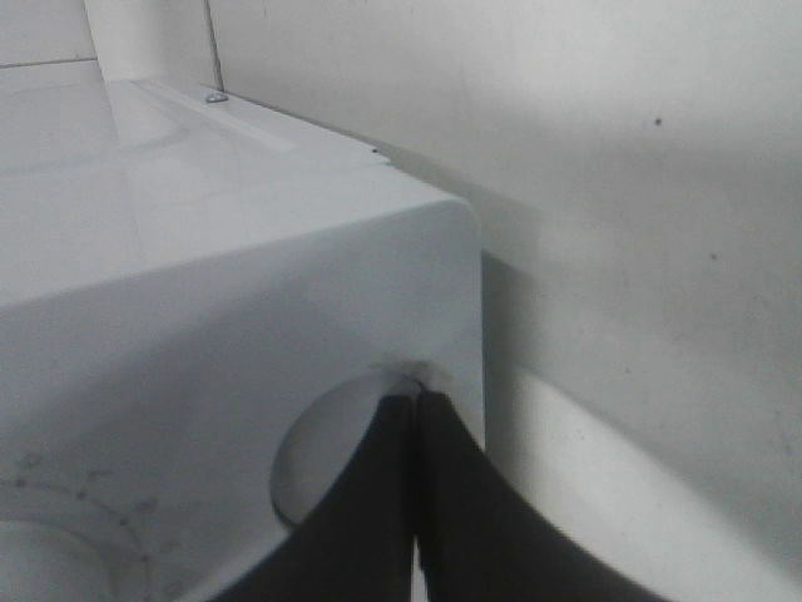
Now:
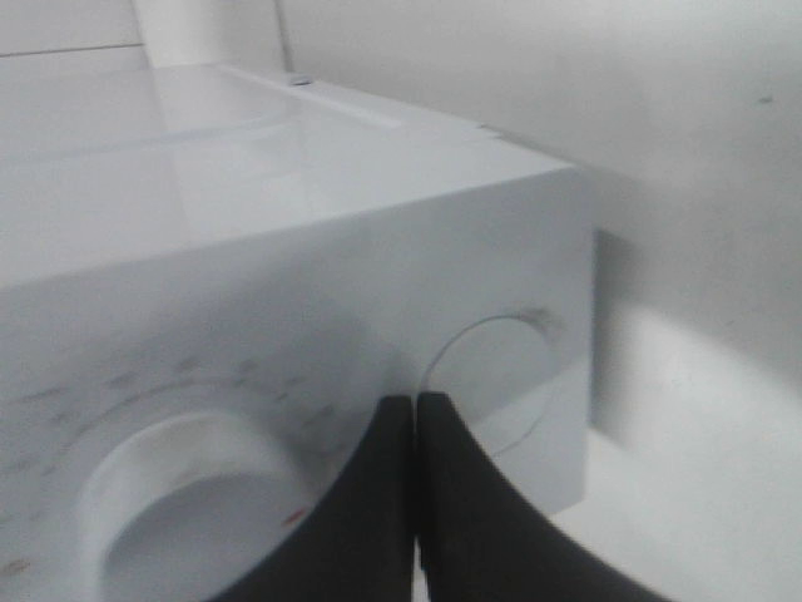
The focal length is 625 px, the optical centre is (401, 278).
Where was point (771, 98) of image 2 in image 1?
[660, 118]
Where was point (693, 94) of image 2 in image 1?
[583, 113]
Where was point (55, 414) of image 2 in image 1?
out of view
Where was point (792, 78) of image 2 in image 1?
[681, 94]
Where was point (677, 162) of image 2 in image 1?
[571, 189]
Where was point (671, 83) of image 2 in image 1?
[561, 100]
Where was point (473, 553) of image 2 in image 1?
on the gripper
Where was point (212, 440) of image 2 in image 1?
out of view
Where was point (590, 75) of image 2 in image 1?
[486, 91]
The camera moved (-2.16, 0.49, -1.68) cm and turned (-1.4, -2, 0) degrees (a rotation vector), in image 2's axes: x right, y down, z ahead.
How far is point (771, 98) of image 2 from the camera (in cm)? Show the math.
Same point in image 1: (660, 118)
Lens distortion: small
With the camera's turn undone = (660, 118) rotated by (1.4, 2, 0) degrees = (688, 99)
Parallax in x = 688 - 771 = -83 px
Pixels from centre = 688 - 401 = 287 px
Depth = (focal length * move right - pixels from centre * move ahead) / parallax = (625 * (-2.16) - 287 * (-1.68)) / (-83) = (-1350 - (-482.16)) / (-83) = -867.84 / (-83) = 10.5 cm
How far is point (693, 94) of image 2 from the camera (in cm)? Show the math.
Same point in image 1: (583, 113)
Lens distortion: small
With the camera's turn undone = (583, 113) rotated by (1.4, 2, 0) degrees = (608, 95)
Parallax in x = 608 - 693 = -85 px
Pixels from centre = 608 - 401 = 207 px
Depth = (focal length * move right - pixels from centre * move ahead) / parallax = (625 * (-2.16) - 207 * (-1.68)) / (-85) = (-1350 - (-347.76)) / (-85) = -1002.24 / (-85) = 11.8 cm
